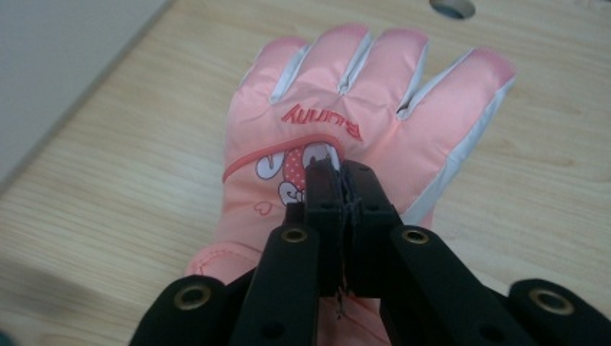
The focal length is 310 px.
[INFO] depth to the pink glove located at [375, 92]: 0.145 meters.
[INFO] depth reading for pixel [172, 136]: 0.228 meters.
